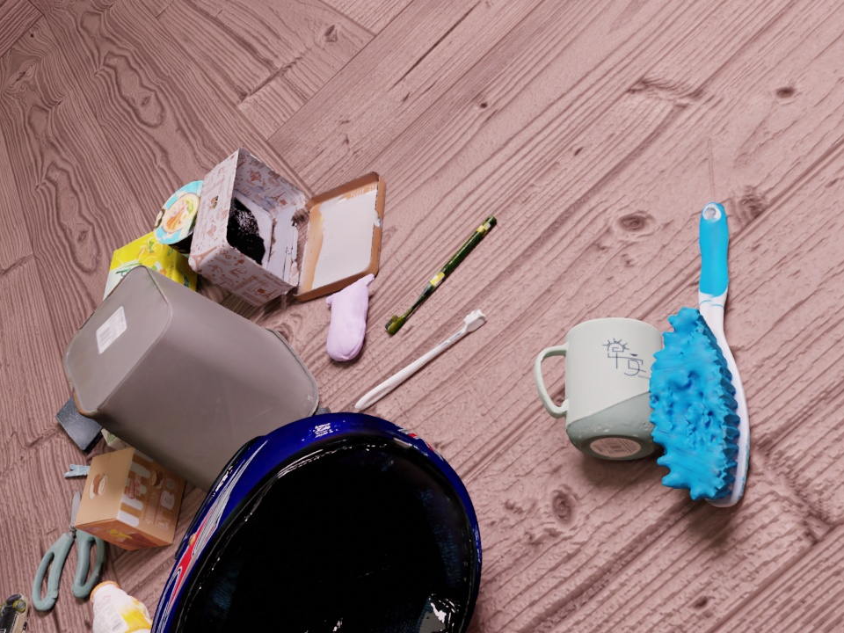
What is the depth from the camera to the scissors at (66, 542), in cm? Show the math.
Opposite edges: (80, 497), (31, 597)
Actual size parallel to the image plane ≈ 14.7 cm
Size in the image = √((80 − 31)² + (597 − 497)²) = 111 px
Focal length ≈ 810 px
Depth = focal length × actual size ÷ size in the image = 810 × 14.7 ÷ 111 = 107.3 cm
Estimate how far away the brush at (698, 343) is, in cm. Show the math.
Opposite edges: (707, 202), (705, 501)
Actual size parallel to the image plane ≈ 25.9 cm
Size in the image = √((707 − 705)² + (501 − 202)²) = 299 px
Depth = focal length × actual size ÷ size in the image = 810 × 25.9 ÷ 299 = 70.2 cm
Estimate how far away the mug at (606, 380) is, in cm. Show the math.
Opposite edges: (601, 318), (601, 459)
Actual size parallel to the image plane ≈ 12.5 cm
Size in the image = 459 − 318 = 141 px
Depth = focal length × actual size ÷ size in the image = 810 × 12.5 ÷ 141 = 71.8 cm
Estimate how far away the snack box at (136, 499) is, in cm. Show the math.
Opposite edges: (84, 485), (179, 513)
Actual size parallel to the image plane ≈ 12.1 cm
Size in the image = √((179 − 84)² + (513 − 485)²) = 99 px
Depth = focal length × actual size ÷ size in the image = 810 × 12.1 ÷ 99 = 99.0 cm
